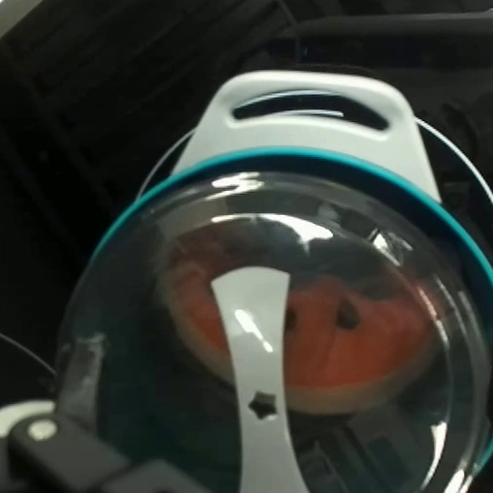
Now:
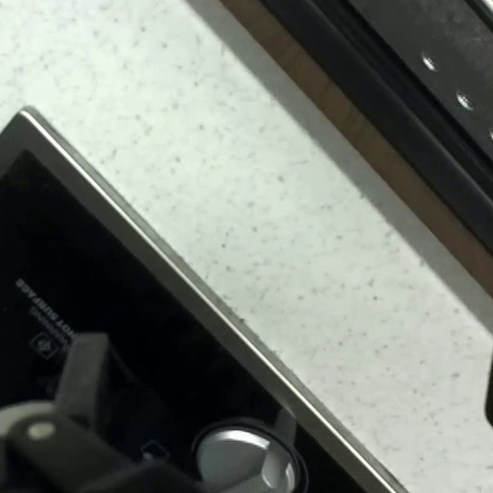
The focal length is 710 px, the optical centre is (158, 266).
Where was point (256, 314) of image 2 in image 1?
out of view
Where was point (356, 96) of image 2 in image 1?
out of view
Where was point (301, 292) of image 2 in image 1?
out of view
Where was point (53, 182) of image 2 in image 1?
out of view
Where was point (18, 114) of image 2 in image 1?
out of view
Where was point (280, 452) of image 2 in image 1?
out of view
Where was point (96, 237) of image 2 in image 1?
out of view
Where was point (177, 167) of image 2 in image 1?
out of view
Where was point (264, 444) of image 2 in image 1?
out of view
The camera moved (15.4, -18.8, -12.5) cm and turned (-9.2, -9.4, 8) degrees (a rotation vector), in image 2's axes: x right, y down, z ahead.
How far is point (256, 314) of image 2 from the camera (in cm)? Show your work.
Match in image 1: out of view, so can't triangulate
Estimated depth: about 26.9 cm
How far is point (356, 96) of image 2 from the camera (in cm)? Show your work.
Match in image 1: out of view, so can't triangulate
Estimated depth: about 34.4 cm
